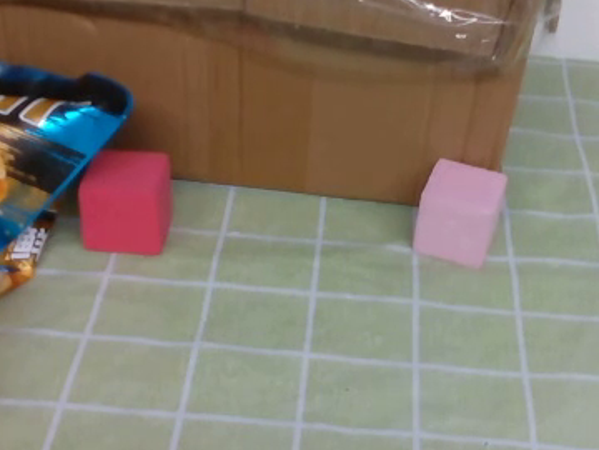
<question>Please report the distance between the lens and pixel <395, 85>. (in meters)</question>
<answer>0.50 m</answer>
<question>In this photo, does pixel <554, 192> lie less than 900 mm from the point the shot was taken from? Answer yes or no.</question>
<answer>yes</answer>
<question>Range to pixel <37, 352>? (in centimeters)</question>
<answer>44 cm</answer>
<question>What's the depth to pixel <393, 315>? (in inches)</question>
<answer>19 in</answer>
